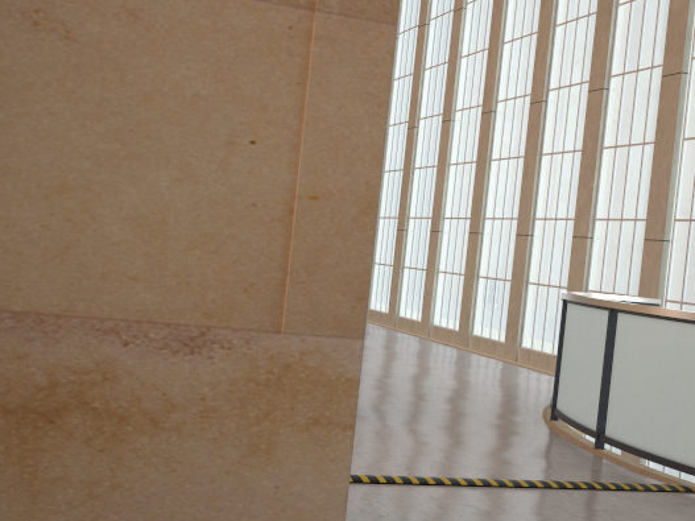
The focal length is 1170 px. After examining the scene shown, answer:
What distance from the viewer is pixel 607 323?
13.6m

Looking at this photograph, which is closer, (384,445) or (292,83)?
(292,83)

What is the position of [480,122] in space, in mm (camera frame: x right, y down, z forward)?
(3891, -4043, 33914)

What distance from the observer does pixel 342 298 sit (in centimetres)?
762

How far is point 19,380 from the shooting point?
709cm

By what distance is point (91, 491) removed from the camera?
7224 millimetres

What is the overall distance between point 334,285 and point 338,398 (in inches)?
29.2

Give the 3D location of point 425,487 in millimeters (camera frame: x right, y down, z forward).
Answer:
(694, 2021, 10352)

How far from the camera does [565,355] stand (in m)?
15.3

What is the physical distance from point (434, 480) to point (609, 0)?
1912cm

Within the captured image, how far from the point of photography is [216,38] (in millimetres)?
7366

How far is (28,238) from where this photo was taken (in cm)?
710

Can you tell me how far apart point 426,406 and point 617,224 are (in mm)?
11375

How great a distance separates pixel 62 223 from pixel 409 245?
32323 millimetres

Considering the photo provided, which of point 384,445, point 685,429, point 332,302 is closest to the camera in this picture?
point 332,302

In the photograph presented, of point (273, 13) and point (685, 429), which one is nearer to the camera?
point (273, 13)

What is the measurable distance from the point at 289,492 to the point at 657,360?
6.01 meters

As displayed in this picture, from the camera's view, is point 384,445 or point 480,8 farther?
point 480,8

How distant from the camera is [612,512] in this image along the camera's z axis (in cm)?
996

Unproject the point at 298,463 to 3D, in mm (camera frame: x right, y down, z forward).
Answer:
(-310, 1311, 7580)

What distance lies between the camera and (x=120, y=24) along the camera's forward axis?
720cm

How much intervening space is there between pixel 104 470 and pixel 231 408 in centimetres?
84

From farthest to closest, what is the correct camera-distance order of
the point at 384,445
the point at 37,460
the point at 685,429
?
the point at 384,445 > the point at 685,429 > the point at 37,460
